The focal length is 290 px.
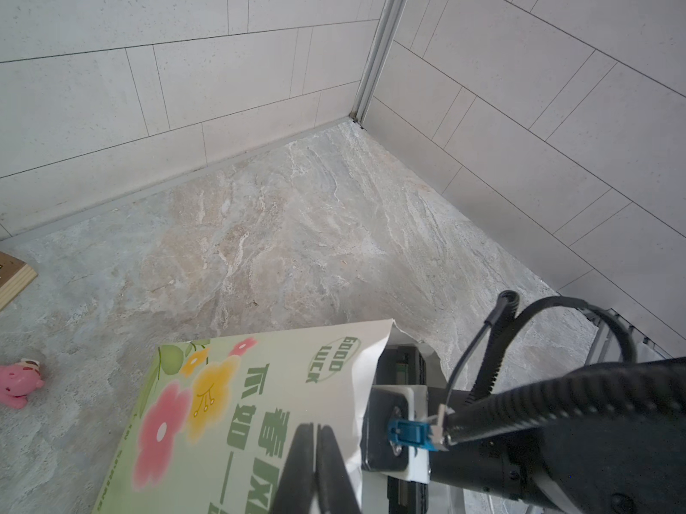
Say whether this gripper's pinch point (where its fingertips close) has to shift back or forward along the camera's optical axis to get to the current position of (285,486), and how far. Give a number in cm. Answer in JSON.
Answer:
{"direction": "back", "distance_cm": 2.7}

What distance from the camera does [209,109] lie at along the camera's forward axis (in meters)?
0.51

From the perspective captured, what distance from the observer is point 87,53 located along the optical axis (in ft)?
1.12

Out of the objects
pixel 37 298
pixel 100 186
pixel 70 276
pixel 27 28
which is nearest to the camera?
pixel 27 28

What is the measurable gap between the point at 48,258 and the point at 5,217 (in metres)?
0.09

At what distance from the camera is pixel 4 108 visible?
0.31 metres

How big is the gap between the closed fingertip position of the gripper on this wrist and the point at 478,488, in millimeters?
149

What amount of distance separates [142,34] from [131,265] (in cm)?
29.8

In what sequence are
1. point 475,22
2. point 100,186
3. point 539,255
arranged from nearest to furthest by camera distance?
point 100,186 < point 475,22 < point 539,255

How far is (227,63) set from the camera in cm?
48.8

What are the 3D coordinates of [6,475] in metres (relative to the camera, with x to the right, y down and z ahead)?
(-0.343, 0.207, 0.239)

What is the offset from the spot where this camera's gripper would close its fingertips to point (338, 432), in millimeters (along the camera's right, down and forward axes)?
(10, -1, 3)

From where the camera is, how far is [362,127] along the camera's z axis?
34.18 inches

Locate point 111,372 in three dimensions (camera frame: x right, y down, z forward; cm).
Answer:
(-28.8, 13.3, 31.7)

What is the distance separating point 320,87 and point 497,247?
1.735ft

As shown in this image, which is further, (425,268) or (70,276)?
(425,268)

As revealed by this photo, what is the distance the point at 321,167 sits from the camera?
0.65 metres

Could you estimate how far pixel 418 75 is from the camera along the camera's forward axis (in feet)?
2.37

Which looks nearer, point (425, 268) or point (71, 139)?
point (71, 139)

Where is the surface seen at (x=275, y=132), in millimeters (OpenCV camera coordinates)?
(-164, -271, 672)

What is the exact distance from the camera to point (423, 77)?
2.354ft

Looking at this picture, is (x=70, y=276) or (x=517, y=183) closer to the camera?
(x=70, y=276)

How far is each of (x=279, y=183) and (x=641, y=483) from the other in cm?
57.6

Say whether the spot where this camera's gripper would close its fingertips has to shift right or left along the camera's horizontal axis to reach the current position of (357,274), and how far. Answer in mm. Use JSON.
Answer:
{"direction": "right", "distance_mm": 34}

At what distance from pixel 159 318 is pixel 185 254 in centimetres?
10.6

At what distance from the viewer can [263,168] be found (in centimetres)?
59.7

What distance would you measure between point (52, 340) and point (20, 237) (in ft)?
0.59
